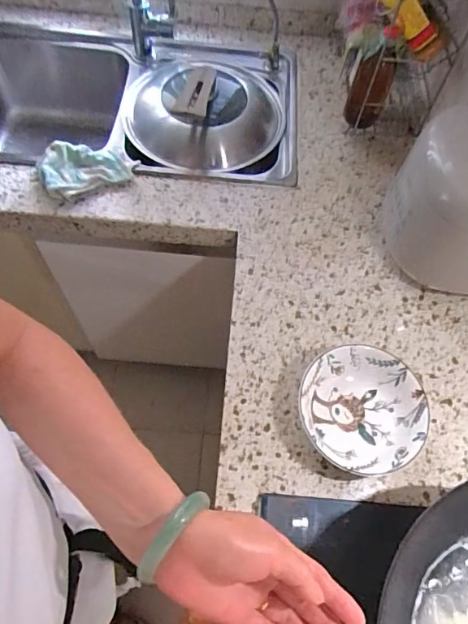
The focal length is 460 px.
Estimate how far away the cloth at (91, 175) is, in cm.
80.7
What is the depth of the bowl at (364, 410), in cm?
62.8
